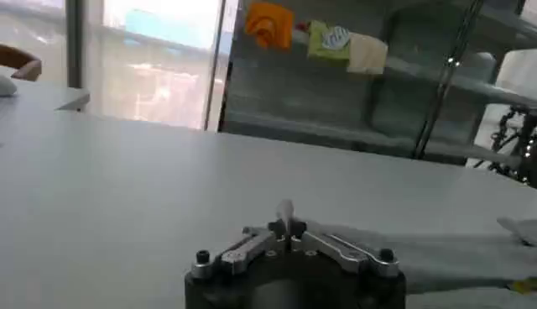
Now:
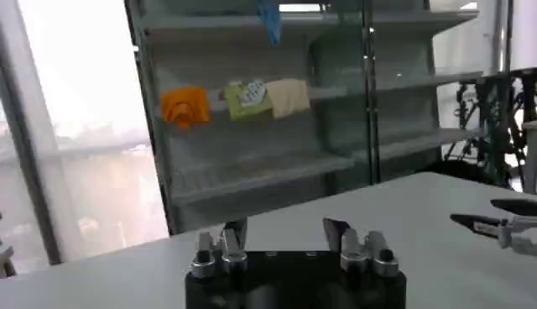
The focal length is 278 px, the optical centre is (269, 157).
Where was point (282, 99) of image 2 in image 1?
[361, 55]
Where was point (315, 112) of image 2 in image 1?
[370, 87]
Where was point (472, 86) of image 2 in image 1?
[522, 115]
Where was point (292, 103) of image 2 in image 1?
[368, 63]
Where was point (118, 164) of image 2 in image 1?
[163, 63]
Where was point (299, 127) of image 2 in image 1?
[350, 92]
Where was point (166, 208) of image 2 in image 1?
[220, 119]
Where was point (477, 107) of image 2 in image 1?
[517, 137]
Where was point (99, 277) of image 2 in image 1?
[203, 145]
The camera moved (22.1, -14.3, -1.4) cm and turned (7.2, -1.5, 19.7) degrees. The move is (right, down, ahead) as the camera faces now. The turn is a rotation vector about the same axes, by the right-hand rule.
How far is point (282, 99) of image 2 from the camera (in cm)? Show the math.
Match in image 1: (361, 55)
Lens distortion: small
With the camera's turn undone = (361, 55) rotated by (-7.2, 1.5, -19.7) degrees = (332, 67)
Parallax in x = 332 − 282 = 50 px
Pixels from centre = 332 − 269 = 63 px
Depth = (focal length × move right − pixels from centre × move ahead) ÷ parallax = (278 × 22.1 − 63 × (-1.4)) ÷ 50 = (6143.8 − (-88.2)) ÷ 50 = 6232 ÷ 50 = 124.6 cm
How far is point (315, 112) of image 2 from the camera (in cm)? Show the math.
Match in image 1: (370, 87)
Lens distortion: small
With the camera's turn undone = (370, 87) rotated by (-7.2, 1.5, -19.7) degrees = (352, 92)
Parallax in x = 352 − 315 = 37 px
Pixels from centre = 352 − 269 = 83 px
Depth = (focal length × move right − pixels from centre × move ahead) ÷ parallax = (278 × 22.1 − 83 × (-1.4)) ÷ 37 = (6143.8 − (-116.2)) ÷ 37 = 6260 ÷ 37 = 169.2 cm
